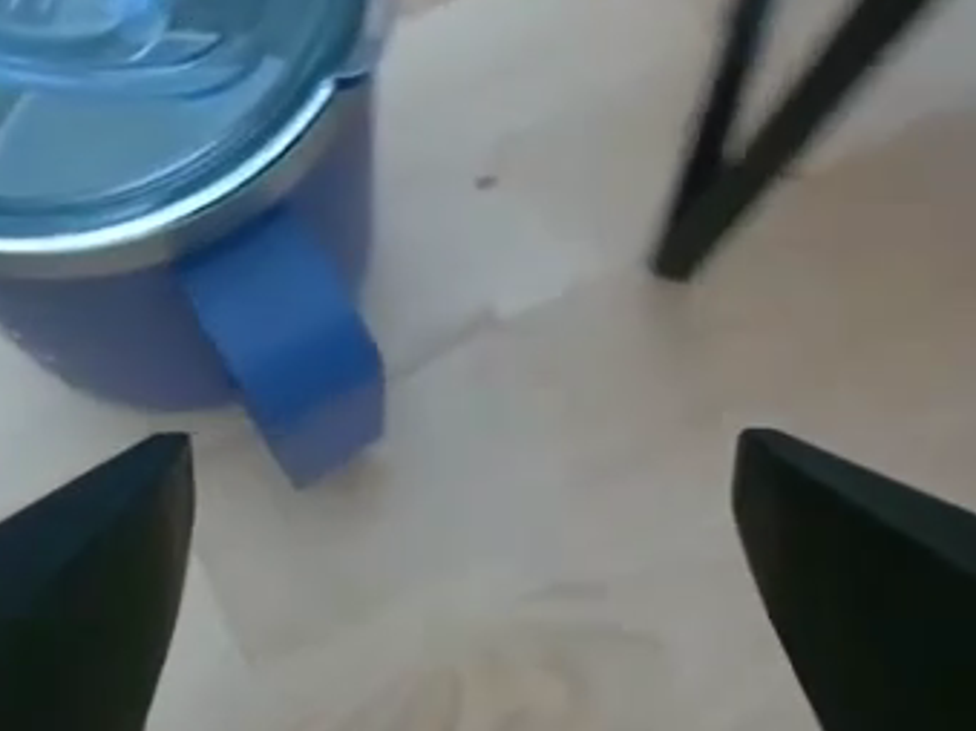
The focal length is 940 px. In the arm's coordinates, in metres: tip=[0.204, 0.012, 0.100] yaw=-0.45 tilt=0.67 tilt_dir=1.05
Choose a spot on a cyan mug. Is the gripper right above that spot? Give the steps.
Cyan mug: pixel (73, 1)
Going straight down, the gripper lands at: (405, 553)
Gap right in the image ≈ -0.058 m
Gap up in the image ≈ 0.080 m
Image right, in the arm's axes = (cos(yaw), sin(yaw)) = (cos(-0.45), sin(-0.45)) = (0.900, -0.435)
Image up, in the arm's axes = (-sin(yaw), cos(yaw)) = (0.435, 0.900)
Move = gap right × image right + gap up × image up = -0.058 × (0.900, -0.435) + 0.080 × (0.435, 0.900) = (-0.017, 0.097) m
New position = tip + move = (0.204, 0.012) + (-0.017, 0.097) = (0.187, 0.109) m
Length of the move = √((-0.017)² + 0.097²) = 0.098 m
Lined up (within 0.02 m)? 0.098 ≥ 0.02, so no
